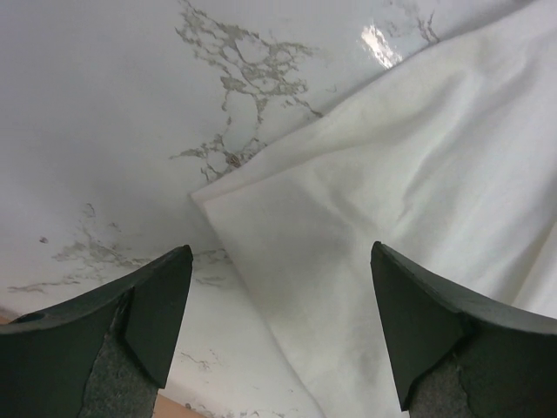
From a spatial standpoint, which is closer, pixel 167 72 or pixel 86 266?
pixel 167 72

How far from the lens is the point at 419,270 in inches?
4.33

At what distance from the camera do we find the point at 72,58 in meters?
0.121

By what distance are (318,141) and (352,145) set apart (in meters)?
0.015

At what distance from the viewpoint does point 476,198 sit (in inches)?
6.38

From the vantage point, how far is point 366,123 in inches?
5.54

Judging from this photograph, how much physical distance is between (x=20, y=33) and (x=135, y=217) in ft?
0.248

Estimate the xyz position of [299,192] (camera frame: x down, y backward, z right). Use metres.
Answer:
(-0.008, -0.151, 0.007)

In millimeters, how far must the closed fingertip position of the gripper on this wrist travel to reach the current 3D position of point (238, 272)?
28

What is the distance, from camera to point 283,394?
0.203 meters

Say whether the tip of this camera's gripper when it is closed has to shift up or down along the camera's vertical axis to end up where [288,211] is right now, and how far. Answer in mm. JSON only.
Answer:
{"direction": "up", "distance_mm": 18}

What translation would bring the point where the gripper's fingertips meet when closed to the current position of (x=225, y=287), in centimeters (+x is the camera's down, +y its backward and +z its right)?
(1.9, -1.8, -2.7)

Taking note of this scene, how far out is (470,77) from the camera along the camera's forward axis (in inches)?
5.46

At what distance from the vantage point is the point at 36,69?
0.396ft

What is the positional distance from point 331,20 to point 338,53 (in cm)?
1.2

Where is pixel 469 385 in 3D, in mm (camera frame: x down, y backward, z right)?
(37, -71, 39)

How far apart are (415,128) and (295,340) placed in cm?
12.4

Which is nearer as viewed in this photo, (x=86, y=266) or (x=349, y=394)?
(x=86, y=266)

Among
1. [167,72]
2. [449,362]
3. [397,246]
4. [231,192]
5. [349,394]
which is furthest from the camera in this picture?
[349,394]

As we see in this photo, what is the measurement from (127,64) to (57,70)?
25mm

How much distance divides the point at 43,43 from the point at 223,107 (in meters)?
0.065

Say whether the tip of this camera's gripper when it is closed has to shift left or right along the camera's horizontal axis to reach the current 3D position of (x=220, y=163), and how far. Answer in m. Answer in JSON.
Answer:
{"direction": "left", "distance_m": 0.025}

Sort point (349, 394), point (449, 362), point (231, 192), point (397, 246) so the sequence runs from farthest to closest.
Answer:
point (349, 394), point (397, 246), point (231, 192), point (449, 362)

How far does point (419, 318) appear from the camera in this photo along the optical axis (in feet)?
0.316

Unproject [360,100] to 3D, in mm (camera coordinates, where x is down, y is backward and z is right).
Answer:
(-44, -137, 31)

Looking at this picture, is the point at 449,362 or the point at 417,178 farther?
the point at 417,178

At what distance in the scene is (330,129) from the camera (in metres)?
0.140
